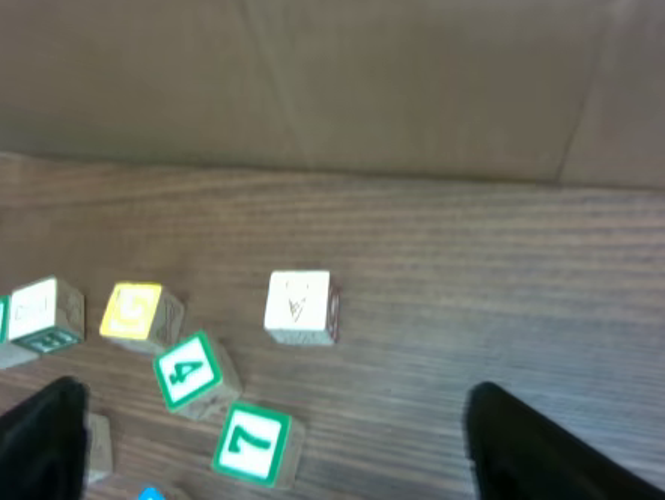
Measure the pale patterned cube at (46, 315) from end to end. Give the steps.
Physical size: about 4.5 cm
Edges: (46, 279), (46, 353)
Size in the image = 353 - 279 = 74 px
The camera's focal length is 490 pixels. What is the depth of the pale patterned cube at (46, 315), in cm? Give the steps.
Depth = focal length * physical size / size in the image = 490 * 4.5 / 74 = 29.8 cm
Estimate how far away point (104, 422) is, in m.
0.261
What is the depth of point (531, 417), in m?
0.076
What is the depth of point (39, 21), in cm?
26.9
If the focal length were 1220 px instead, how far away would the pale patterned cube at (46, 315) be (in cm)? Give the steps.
Depth = focal length * physical size / size in the image = 1220 * 4.5 / 74 = 74.2 cm
